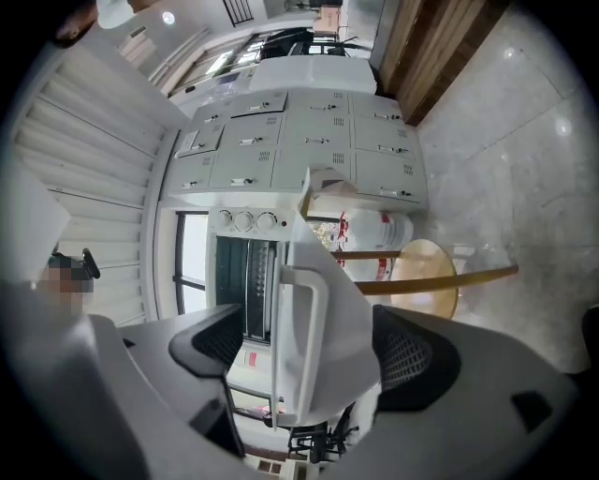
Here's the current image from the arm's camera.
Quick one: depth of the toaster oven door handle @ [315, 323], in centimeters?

12.7

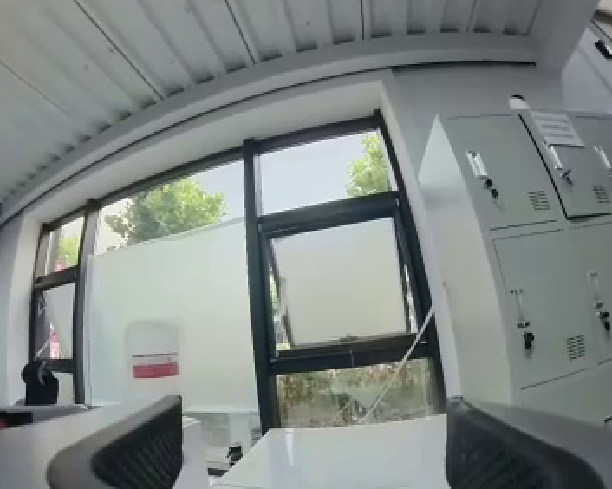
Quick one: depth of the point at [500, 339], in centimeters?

58.4

